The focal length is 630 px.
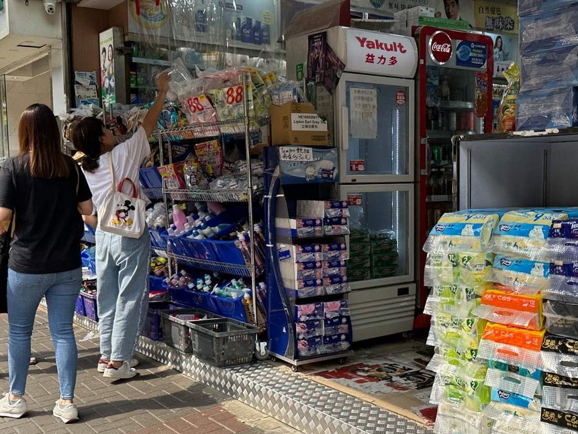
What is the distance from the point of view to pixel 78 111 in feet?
20.3

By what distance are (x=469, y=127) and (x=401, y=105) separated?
90 centimetres

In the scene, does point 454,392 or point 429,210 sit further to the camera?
point 429,210

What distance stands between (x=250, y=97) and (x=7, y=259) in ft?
6.40

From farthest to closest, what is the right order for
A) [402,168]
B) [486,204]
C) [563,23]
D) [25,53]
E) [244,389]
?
[25,53] > [402,168] > [244,389] > [486,204] > [563,23]

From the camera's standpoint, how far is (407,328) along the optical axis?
5300 mm

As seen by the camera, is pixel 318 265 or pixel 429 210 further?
pixel 429 210

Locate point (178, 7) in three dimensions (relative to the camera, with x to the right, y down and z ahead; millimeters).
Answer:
(-1126, -2125, 6363)

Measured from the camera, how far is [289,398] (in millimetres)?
3831

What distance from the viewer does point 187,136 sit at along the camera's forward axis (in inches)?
200

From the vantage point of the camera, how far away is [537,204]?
3.31 metres

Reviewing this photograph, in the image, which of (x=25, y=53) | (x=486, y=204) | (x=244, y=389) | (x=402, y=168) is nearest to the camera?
(x=486, y=204)

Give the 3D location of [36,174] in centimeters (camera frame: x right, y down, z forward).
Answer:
(-147, -25, 362)

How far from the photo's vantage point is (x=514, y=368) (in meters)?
2.58

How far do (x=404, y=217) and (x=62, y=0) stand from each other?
13.8 feet

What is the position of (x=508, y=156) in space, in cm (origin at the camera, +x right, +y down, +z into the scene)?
(108, -30, 315)

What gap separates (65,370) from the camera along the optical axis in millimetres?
3832

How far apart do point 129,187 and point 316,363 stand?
6.07ft

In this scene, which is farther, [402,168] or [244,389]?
[402,168]

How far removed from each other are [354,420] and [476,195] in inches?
54.2

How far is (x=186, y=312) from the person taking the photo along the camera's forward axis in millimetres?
5134

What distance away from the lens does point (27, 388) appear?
4.50 m

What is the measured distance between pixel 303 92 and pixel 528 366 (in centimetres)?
275
